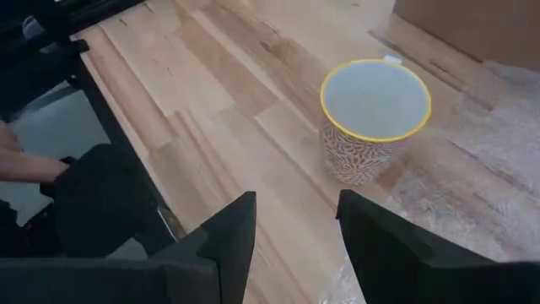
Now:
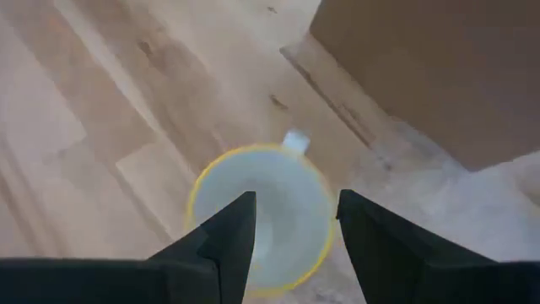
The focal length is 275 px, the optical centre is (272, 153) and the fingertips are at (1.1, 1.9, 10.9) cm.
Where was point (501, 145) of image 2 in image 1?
out of view
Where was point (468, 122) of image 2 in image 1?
out of view
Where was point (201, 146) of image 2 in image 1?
[312, 102]
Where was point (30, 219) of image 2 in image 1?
[206, 151]
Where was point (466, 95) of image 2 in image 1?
out of view
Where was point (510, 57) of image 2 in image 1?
out of view
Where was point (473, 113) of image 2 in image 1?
out of view
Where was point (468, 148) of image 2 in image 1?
out of view
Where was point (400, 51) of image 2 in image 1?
out of view
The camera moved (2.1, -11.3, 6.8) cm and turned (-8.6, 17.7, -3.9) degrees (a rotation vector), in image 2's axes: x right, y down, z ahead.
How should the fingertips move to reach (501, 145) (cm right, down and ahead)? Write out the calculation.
In image 1: out of view, so can't triangulate
Depth ≈ 26.1 cm
Right of the camera ≈ 22.1 cm
Down from the camera ≈ -0.7 cm
Offset = (right, down, depth) − fingertips = (22.1, -0.7, 26.1) − (1.1, 1.9, 10.9) = (21.0, -2.6, 15.2) cm
Between the fingers? no
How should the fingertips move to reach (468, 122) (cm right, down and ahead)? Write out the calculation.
In image 1: out of view, so can't triangulate
Depth ≈ 27.2 cm
Right of the camera ≈ 19.7 cm
Down from the camera ≈ -3.1 cm
Offset = (right, down, depth) − fingertips = (19.7, -3.1, 27.2) − (1.1, 1.9, 10.9) = (18.6, -5.0, 16.3) cm
Between the fingers? no
